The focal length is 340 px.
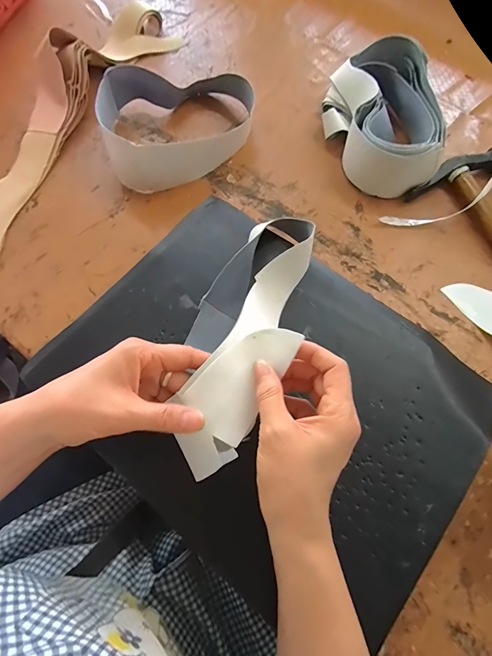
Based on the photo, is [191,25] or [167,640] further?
[191,25]

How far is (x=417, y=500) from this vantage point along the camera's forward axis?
1.045 ft

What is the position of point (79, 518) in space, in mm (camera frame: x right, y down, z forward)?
(-188, 214, 387)

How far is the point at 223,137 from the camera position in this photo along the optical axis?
1.466 ft

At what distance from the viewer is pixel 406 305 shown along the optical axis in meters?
0.415

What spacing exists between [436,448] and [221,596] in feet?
0.931

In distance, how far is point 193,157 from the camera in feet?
1.472

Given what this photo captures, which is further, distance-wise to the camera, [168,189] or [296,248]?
[168,189]

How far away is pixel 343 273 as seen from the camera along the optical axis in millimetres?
431

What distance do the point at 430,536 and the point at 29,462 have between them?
0.343 metres

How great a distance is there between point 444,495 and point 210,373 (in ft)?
0.812

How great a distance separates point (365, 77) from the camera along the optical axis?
465 mm

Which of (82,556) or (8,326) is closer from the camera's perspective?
(82,556)

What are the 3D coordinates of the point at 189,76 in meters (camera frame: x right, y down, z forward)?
(-0.092, -0.411, 0.561)

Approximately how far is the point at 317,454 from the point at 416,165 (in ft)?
1.276

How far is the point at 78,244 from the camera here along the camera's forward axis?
43.9 centimetres

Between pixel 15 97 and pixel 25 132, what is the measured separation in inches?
3.00

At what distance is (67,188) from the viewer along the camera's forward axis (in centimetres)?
47.2

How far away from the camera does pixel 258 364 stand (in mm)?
282

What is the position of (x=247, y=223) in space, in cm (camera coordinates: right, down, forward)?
(0.2, -13.2, 43.3)

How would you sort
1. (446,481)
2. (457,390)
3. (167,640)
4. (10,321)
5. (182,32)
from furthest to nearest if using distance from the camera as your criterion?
(182,32), (10,321), (457,390), (446,481), (167,640)

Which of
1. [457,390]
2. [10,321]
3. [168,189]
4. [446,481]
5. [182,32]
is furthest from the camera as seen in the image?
[182,32]

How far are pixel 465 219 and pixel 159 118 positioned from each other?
0.461 metres
